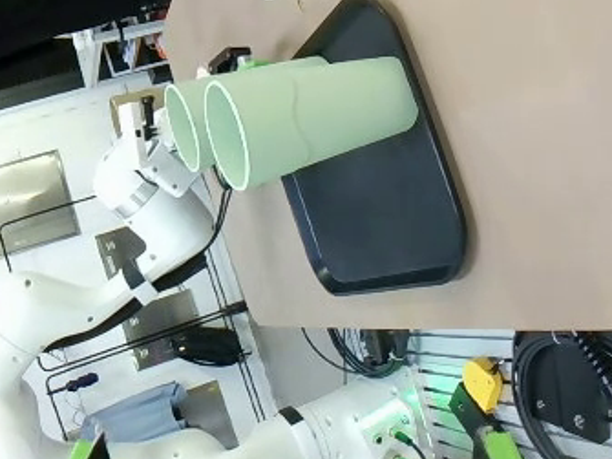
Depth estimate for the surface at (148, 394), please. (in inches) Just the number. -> 153.0
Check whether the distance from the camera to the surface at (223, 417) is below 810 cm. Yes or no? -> yes
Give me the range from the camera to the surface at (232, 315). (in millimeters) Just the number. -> 4210
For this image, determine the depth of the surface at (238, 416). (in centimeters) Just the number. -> 416.7
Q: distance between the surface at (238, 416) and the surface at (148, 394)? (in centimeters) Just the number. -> 62.7
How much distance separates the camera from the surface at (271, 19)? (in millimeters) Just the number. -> 744
